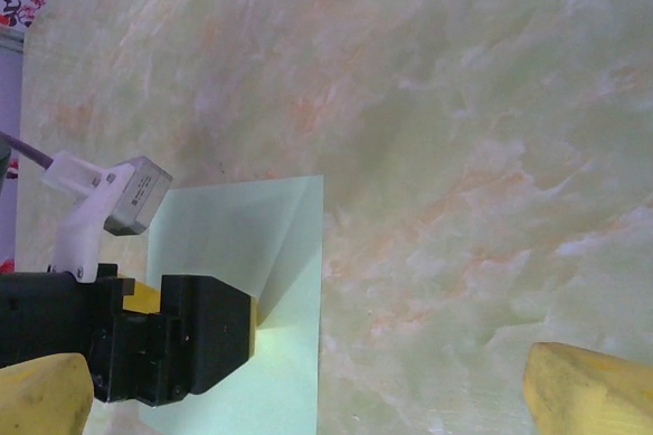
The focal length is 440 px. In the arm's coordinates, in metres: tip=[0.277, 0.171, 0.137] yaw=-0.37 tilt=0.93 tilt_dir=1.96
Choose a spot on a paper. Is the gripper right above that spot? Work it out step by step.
Paper: pixel (252, 235)
Where the gripper would land: (509, 321)
Offset right in the picture ≈ -0.159 m
Offset up in the picture ≈ 0.050 m
Picture right, in the arm's axes = (cos(yaw), sin(yaw)) = (cos(-0.37), sin(-0.37)) = (0.932, -0.362)
Picture up, in the arm's axes = (-sin(yaw), cos(yaw)) = (0.362, 0.932)
Move = offset right · picture right + offset up · picture up = -0.159 · (0.932, -0.362) + 0.050 · (0.362, 0.932) = (-0.130, 0.104) m
Goal = tip + move = (0.277, 0.171) + (-0.130, 0.104) = (0.147, 0.275) m
Length of the move = √((-0.130)² + 0.104²) = 0.166 m
Lined up (within 0.02 m)? 0.166 ≥ 0.02, so no
